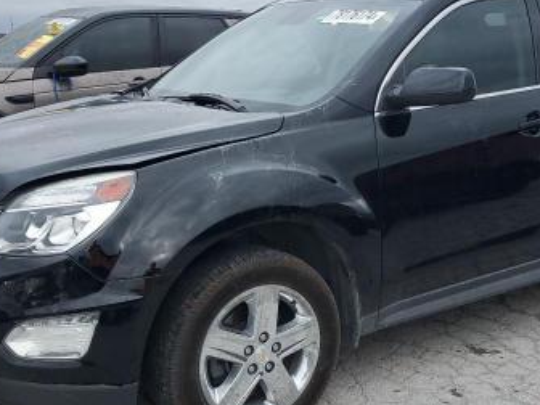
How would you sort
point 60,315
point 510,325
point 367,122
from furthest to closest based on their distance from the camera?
point 510,325 > point 367,122 > point 60,315

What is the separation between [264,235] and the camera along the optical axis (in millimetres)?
2975

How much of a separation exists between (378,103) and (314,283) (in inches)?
31.6

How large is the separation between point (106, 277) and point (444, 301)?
1.60 meters

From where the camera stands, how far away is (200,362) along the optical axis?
2.75 meters

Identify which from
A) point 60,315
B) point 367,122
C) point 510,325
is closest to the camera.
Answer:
point 60,315

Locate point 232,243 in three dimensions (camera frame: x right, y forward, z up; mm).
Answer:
(-137, 2866, -150)

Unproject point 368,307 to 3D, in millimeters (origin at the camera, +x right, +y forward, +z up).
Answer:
(413, 3237, -439)

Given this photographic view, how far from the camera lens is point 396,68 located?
3296 mm

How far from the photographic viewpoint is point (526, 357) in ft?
12.1

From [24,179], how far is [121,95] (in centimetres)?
139

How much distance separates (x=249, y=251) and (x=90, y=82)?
461cm

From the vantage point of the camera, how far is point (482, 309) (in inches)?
171

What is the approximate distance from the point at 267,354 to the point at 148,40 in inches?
201

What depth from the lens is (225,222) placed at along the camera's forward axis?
8.98 feet

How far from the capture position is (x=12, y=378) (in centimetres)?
262

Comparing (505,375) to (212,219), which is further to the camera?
(505,375)

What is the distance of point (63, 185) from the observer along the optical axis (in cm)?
268

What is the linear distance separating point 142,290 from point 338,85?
1215mm

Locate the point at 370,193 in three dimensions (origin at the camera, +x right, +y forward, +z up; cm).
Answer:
(40, 313, 3)

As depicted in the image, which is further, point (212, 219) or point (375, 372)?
point (375, 372)

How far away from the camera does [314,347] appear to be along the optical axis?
3.02 meters

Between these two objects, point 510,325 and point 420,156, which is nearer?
point 420,156
